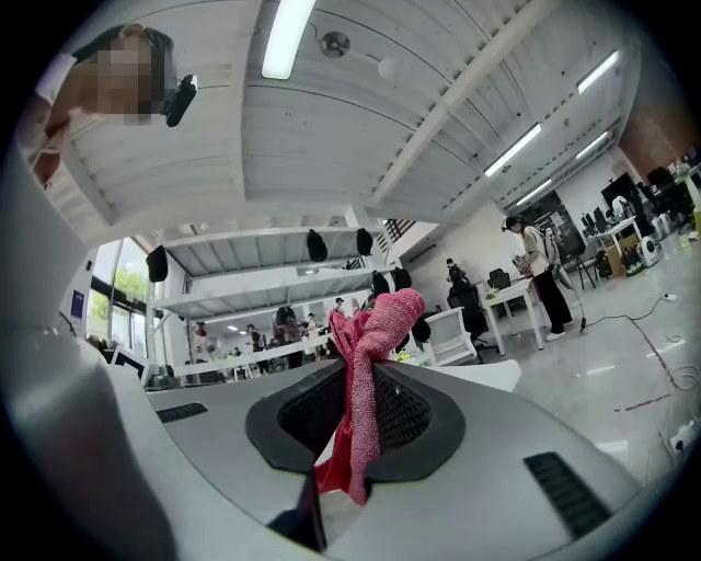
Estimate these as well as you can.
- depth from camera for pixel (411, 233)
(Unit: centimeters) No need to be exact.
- Roughly 460 cm
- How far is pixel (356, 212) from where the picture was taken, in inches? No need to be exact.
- Roughly 90 in
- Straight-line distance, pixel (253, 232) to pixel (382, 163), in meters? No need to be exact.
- Roughly 1.92 m
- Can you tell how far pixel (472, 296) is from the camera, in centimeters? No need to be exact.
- Roughly 217 cm
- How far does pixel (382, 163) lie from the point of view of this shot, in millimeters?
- Roughly 2016 mm
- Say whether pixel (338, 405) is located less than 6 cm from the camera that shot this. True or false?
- False
